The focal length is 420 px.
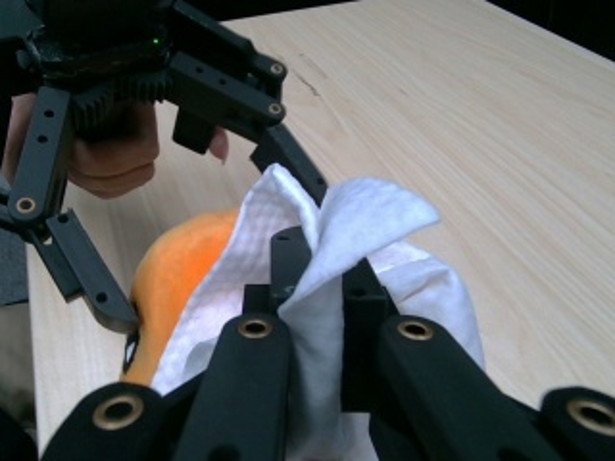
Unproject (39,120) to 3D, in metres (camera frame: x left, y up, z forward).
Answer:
(0.097, 0.040, 0.143)

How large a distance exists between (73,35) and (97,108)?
0.095 ft

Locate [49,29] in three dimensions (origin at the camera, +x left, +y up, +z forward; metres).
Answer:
(0.100, 0.078, 0.152)

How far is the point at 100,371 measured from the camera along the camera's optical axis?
0.205 meters

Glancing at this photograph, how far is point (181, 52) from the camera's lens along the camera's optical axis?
175 millimetres

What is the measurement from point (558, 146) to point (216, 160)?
285 millimetres

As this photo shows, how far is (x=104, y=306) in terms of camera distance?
0.438 feet

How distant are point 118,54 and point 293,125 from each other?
21.5 centimetres

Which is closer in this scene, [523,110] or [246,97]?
[246,97]

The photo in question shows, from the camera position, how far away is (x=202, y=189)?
30.3 centimetres

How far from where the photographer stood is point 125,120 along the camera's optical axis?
0.196 meters

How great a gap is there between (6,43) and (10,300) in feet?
3.378

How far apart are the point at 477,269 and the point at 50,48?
25.5 centimetres

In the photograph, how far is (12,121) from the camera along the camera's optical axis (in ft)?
0.546

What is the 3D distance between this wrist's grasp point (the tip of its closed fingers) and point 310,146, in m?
0.244

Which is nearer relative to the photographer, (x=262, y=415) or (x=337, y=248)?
(x=262, y=415)

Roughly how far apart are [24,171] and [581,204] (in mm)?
349

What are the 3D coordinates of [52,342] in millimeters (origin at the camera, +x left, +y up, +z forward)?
(137, -61, 212)

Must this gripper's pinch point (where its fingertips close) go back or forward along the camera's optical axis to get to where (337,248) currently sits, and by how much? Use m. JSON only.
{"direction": "back", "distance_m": 0.033}

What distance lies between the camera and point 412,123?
0.378 m

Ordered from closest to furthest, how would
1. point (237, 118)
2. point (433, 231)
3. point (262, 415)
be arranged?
point (262, 415)
point (237, 118)
point (433, 231)

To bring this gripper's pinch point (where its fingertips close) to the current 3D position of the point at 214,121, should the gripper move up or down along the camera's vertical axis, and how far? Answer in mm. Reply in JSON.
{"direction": "up", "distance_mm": 57}

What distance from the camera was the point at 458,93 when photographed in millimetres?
421

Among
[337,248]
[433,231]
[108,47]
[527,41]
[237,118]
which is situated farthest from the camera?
[527,41]

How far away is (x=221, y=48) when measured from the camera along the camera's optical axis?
194 mm

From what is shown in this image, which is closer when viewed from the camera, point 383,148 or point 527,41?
point 383,148

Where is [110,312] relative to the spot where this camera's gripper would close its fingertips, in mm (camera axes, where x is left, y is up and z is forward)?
(62, -20, 16)
